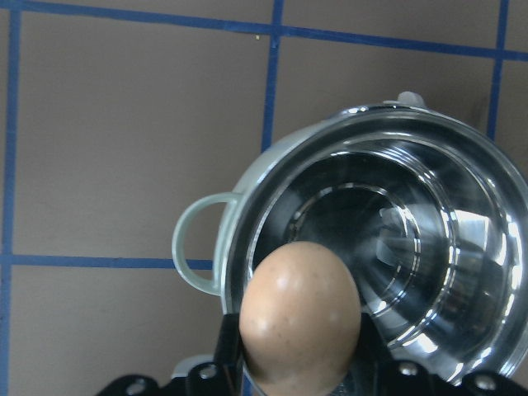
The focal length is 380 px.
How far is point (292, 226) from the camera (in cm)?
33.9
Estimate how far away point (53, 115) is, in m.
0.370
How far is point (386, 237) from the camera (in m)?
0.359
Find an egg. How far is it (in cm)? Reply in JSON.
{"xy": [299, 323], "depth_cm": 12.2}
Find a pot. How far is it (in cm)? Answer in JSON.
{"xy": [393, 185], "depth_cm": 34.2}
